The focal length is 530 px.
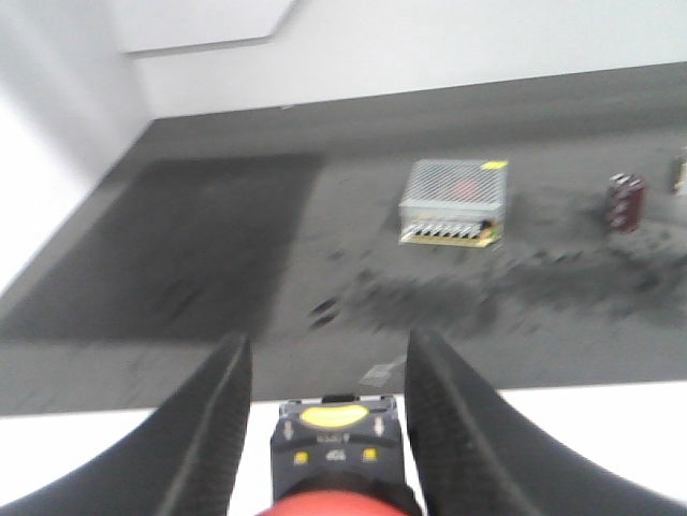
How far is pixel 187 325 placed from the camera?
483 millimetres

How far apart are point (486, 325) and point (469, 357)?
4.0 cm

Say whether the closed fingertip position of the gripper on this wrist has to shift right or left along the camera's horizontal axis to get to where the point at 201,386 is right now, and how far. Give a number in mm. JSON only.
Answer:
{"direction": "left", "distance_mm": 22}

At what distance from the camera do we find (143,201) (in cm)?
71.9

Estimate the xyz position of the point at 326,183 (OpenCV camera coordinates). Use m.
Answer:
(-0.005, -0.069, 0.705)

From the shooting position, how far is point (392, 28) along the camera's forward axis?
93.7 centimetres

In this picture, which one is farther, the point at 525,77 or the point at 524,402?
the point at 525,77

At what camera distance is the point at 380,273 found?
0.516m

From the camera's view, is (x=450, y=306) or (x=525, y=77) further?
(x=525, y=77)

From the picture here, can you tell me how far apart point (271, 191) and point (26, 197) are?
0.945 ft

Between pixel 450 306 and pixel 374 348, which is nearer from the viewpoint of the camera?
pixel 374 348

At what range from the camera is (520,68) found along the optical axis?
97.2cm

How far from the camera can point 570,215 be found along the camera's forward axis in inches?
22.39

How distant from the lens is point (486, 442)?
7.6 cm

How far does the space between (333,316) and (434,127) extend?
0.463 metres

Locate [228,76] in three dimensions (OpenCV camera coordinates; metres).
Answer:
(-0.190, -0.293, 0.985)

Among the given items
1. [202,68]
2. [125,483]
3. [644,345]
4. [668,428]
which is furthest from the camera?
[202,68]

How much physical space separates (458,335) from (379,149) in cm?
40.5

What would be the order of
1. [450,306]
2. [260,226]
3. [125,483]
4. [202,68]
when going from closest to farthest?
[125,483] → [450,306] → [260,226] → [202,68]

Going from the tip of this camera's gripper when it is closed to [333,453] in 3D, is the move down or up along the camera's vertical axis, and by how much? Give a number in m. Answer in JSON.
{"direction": "down", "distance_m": 0.019}

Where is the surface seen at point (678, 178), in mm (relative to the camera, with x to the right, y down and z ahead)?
(376, -61, 579)

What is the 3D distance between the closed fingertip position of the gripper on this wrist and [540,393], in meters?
0.305

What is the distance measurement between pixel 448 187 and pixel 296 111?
0.478 m

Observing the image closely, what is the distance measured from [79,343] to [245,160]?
39.4 cm

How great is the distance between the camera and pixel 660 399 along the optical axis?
0.338 meters

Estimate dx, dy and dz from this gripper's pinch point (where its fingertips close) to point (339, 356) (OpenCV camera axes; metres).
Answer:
(0.007, 0.067, 0.306)

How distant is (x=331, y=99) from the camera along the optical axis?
100.5 centimetres
